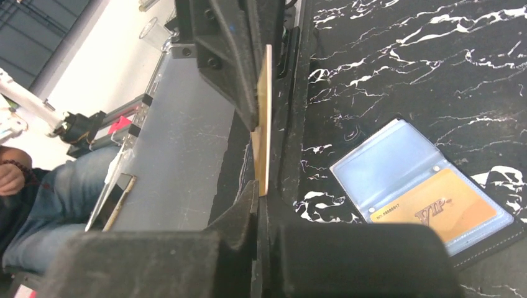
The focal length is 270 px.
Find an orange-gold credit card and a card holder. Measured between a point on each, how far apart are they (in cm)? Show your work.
Orange-gold credit card: pixel (442, 205), depth ≈ 23.7 cm
Card holder: pixel (396, 171), depth ≈ 27.5 cm
Difference across the image ≈ 3.6 cm
Depth difference = 27.5 - 23.7 = 3.8 cm
Distance = √(difference across the image² + depth difference²) = √(3.6² + 3.8²) = 5.2 cm
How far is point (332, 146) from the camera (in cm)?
34.7
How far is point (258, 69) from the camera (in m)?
0.134
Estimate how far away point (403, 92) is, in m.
0.320
